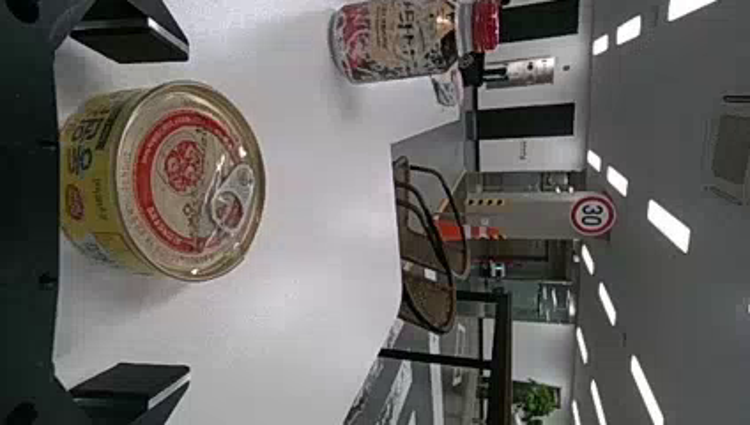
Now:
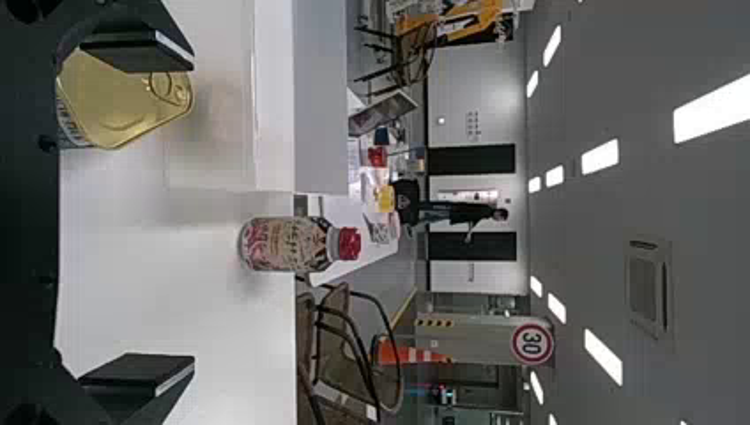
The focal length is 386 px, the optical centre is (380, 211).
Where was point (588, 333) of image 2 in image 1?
[652, 204]
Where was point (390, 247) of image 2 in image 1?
[454, 111]
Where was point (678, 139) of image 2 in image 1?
out of view
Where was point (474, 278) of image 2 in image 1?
[526, 156]
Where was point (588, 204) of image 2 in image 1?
[669, 59]
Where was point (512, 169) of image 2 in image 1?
[574, 29]
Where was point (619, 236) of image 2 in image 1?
[708, 93]
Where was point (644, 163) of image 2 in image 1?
out of view
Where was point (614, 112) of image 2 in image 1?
out of view
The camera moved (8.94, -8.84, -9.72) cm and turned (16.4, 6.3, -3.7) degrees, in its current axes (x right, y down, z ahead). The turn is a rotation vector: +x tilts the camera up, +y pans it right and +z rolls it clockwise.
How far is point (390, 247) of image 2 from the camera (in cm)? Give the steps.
In image 1: (454, 111)
Lens distortion: small
With the camera's turn undone = (454, 111) rotated by (-16.4, -6.3, 3.7) degrees = (411, 228)
Shift in x = 411 − 390 = 21 px
Pixels from centre = 411 − 380 = 31 px
Depth = (focal length × move right − pixels from centre × move ahead) / shift = (386 × 8.94 − 31 × (-9.72)) / 21 = (3450.84 − (-301.32)) / 21 = 3752.16 / 21 = 178.7 cm
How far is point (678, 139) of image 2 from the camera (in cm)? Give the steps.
In image 1: out of view, so can't triangulate
Estimated depth ≈ 287.2 cm
